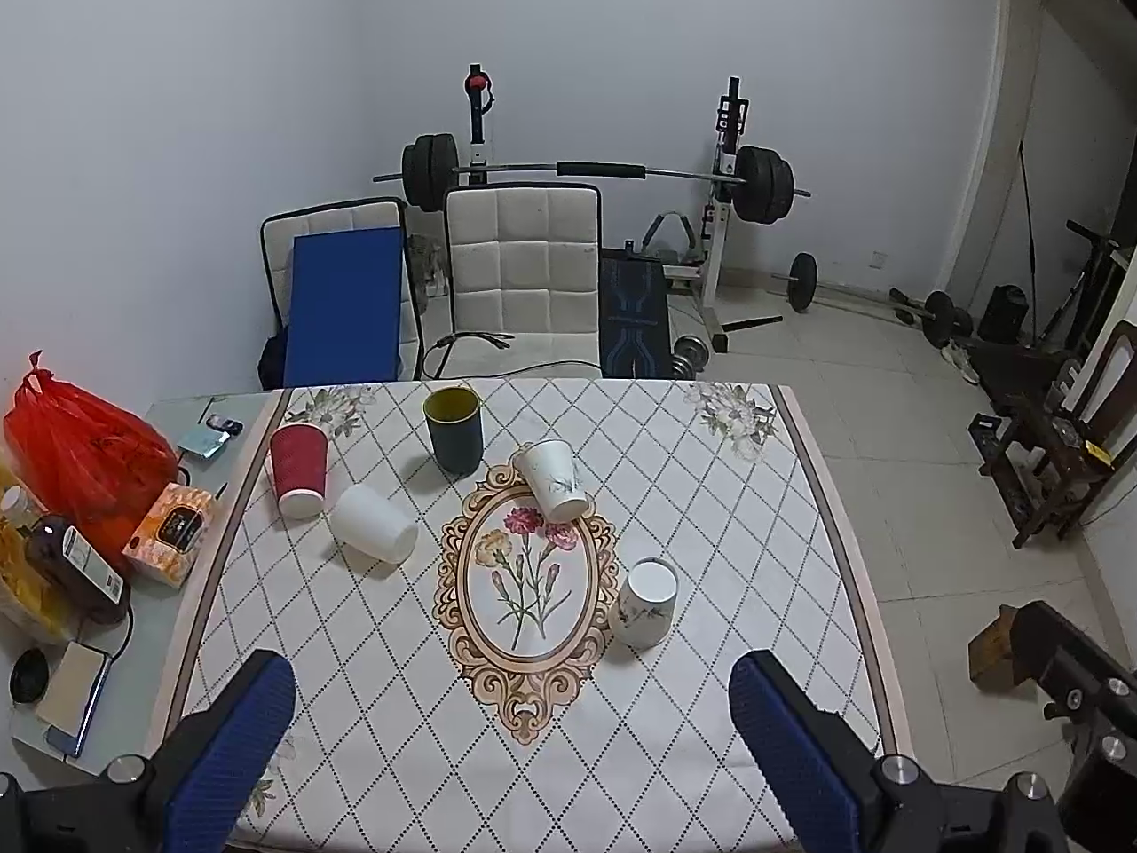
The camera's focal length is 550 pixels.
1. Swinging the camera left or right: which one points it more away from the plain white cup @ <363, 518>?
Right
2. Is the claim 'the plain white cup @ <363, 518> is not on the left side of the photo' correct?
No
